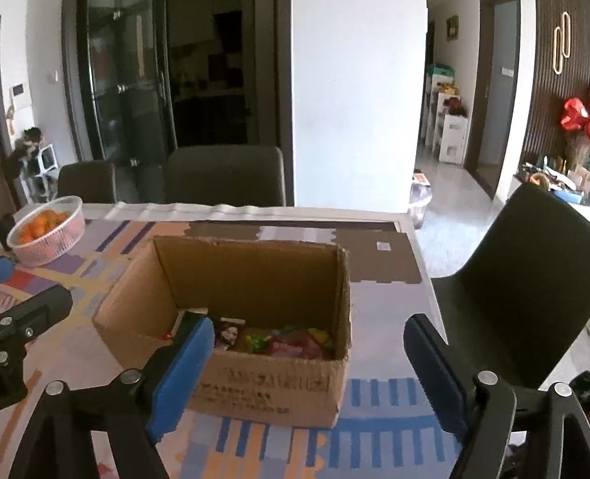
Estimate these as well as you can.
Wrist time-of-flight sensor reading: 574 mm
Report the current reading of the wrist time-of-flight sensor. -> The wrist time-of-flight sensor reads 574 mm.
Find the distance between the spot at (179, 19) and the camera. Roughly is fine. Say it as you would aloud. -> Five feet.
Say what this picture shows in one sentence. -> The picture shows robot grippers in front of an open cardboard box on a dining table in a home.
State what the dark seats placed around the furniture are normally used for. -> Sitting on
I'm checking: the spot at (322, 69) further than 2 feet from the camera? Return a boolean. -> True
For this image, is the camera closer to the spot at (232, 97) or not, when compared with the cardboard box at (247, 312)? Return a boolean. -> False
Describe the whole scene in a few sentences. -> An open cardboard box with some colorful items inside sits on a table covered with a patterned cloth, near a basket of orange fruit. Dark chairs stand around the table, and black robot gripper parts are visible in the foreground. Behind them are a white wall, a dark-framed glass doorway and a hallway.
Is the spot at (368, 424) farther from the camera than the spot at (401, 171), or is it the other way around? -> The spot at (401, 171).
